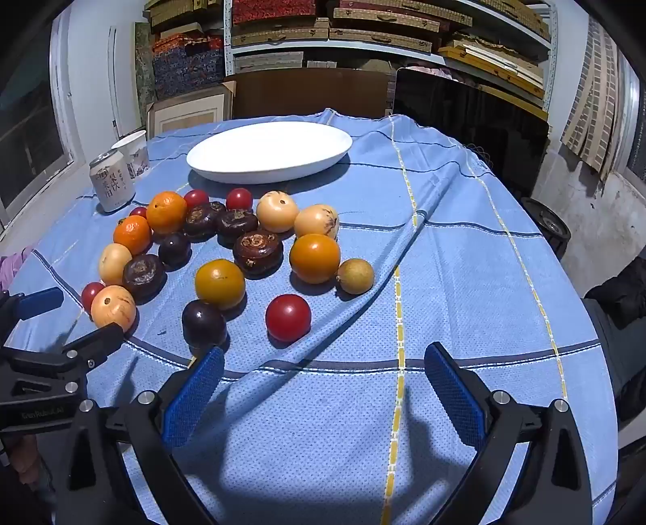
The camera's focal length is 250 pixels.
### Tell me the distance between the camera and point (158, 275).
Around 17.5 cm.

### What's the depth of point (362, 470) in this frame?
Estimated at 10.4 cm.

### Along the camera's optical axis, how much farther is point (375, 253) than the lone red tomato near (288, 317)?
7.2 cm farther.

### What's nearer the camera in this picture, point (517, 386) or point (144, 293)?
Point (517, 386) is closest.

### how far is it the lone red tomato near (288, 317) to the dark plum near (204, 323)
5.2 cm or so.

### What's farther from the viewpoint: the dark plum near (204, 323) or point (523, 232)?
That would be point (523, 232).

### From the viewpoint of this shot, is point (410, 257) under 10 cm away?
no

